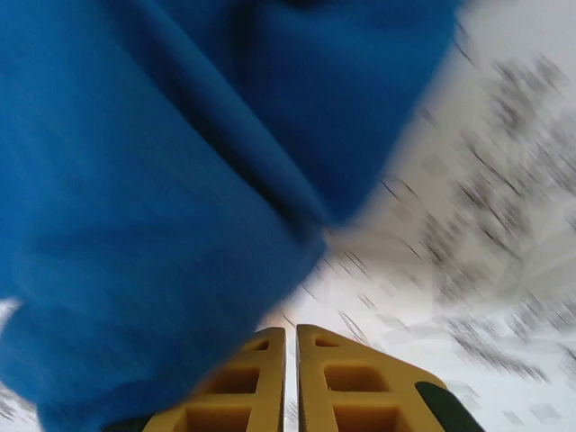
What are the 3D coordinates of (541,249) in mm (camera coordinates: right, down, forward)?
(68, 9, 94)

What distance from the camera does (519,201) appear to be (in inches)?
3.63

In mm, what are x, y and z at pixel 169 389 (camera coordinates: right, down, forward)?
(-22, 31, 64)

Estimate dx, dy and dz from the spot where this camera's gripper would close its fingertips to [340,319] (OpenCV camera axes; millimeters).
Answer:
(17, 2, 30)

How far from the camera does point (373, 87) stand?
96 mm

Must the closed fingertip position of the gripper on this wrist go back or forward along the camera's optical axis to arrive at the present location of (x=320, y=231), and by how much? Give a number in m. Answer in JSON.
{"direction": "forward", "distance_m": 0.019}

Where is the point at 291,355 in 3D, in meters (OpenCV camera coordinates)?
(0.001, 0.053, 0.135)

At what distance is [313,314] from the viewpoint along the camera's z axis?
0.127m

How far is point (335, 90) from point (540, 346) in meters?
0.095

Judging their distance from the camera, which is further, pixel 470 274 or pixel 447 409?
pixel 470 274

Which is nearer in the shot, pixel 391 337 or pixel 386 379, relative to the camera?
pixel 386 379

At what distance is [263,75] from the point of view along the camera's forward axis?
0.337 ft

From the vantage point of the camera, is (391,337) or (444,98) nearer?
(444,98)

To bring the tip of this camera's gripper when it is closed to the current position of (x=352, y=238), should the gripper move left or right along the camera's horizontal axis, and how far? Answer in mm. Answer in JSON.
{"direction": "right", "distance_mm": 19}

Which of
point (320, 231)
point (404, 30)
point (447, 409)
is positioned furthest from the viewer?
point (320, 231)

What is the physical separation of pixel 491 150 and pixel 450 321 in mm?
53

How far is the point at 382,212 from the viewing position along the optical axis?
0.348 feet

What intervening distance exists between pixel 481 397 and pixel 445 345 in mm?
21

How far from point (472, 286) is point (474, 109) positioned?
50mm

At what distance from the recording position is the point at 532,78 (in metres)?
0.083

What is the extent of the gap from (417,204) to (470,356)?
52 millimetres

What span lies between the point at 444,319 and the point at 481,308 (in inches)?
0.45

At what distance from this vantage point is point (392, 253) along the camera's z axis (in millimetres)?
109

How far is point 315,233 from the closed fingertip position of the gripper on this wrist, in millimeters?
34

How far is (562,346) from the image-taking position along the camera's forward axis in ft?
0.327

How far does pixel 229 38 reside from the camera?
0.100 m

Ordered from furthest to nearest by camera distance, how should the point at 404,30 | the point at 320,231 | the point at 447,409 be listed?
the point at 320,231 → the point at 404,30 → the point at 447,409
